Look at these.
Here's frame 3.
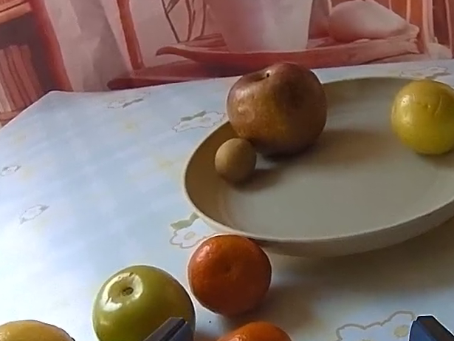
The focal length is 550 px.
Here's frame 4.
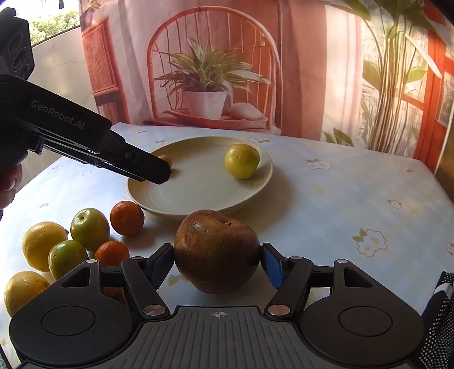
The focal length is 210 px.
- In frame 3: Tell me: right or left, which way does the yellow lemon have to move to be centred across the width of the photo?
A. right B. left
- B. left
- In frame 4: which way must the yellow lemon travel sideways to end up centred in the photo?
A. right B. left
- A. right
